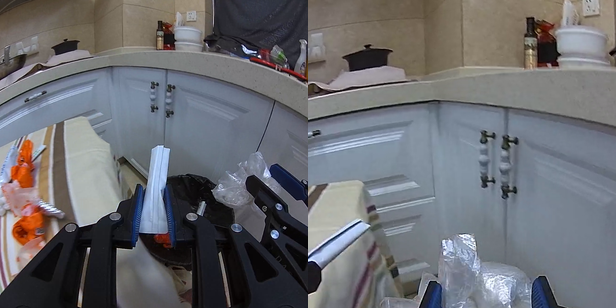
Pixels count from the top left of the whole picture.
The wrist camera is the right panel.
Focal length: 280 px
the surface at (341, 55) vs the surface at (590, 245), which is further away Answer: The surface at (341, 55)
Which one is more distant from the lens: the surface at (369, 111) or the surface at (554, 6)? Answer: The surface at (554, 6)
Out of the surface at (390, 220) and the surface at (493, 144), which one is the farther away? Answer: The surface at (390, 220)
How far does the surface at (473, 172) lie from the point of view of this shot? Answer: 675 mm
Please estimate how far the surface at (473, 172) lies from the surface at (493, 144). Answer: 138 mm
